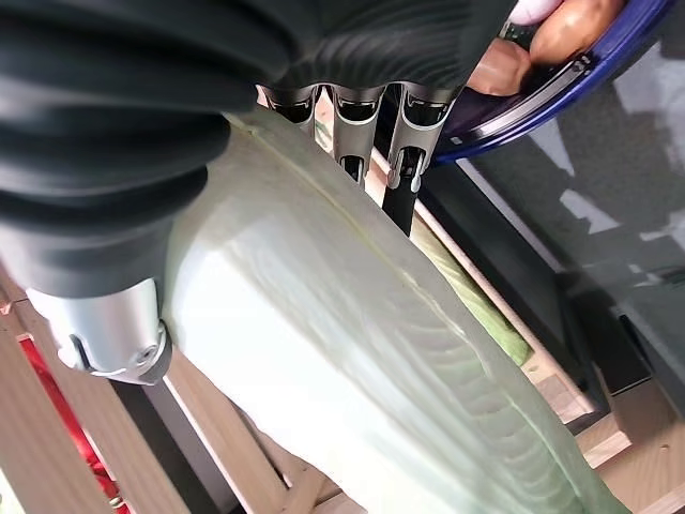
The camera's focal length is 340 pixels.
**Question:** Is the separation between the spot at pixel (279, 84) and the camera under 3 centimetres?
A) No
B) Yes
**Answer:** A) No

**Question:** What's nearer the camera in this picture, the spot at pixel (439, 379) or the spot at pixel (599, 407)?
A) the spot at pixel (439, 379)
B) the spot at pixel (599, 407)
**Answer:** A) the spot at pixel (439, 379)

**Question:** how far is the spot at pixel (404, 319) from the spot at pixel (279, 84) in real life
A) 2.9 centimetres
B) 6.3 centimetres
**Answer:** B) 6.3 centimetres

